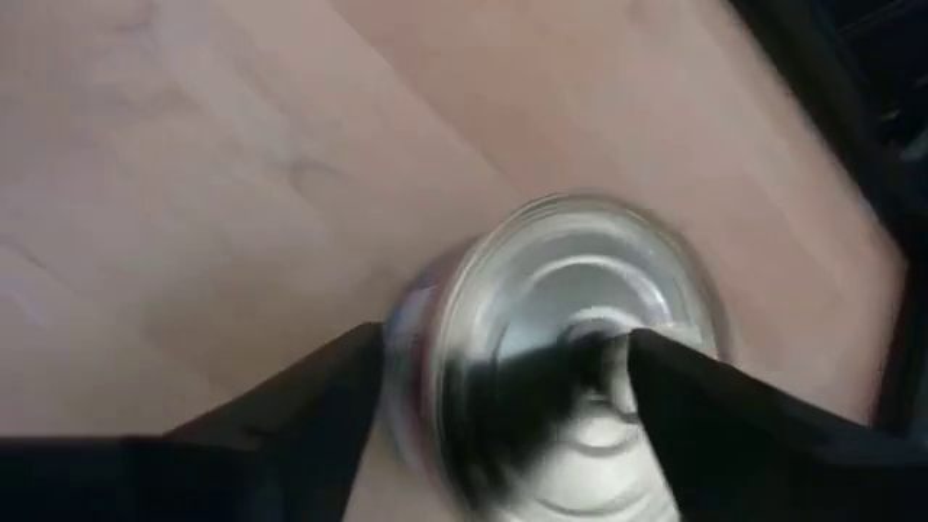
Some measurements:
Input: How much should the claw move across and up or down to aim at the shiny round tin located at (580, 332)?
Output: Jog 1.5 cm to the right and 0.3 cm up.
